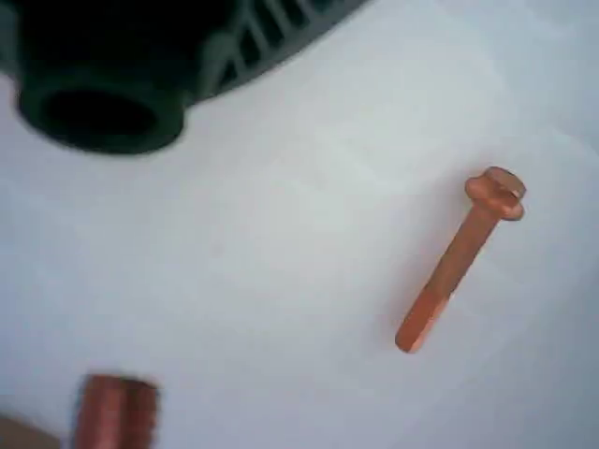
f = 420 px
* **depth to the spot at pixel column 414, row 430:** 8.1 in
